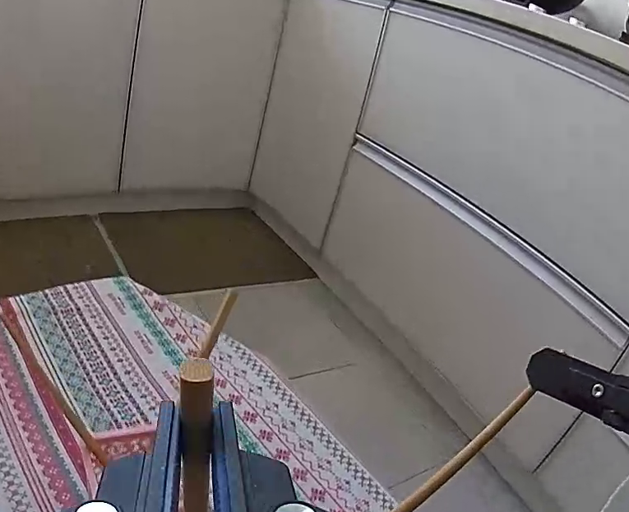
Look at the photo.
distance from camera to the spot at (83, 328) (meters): 0.54
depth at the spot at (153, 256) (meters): 1.22
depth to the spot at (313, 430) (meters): 0.53
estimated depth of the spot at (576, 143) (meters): 0.72
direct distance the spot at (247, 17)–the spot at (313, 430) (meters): 1.09
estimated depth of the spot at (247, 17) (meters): 1.23
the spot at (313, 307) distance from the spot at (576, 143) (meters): 0.73
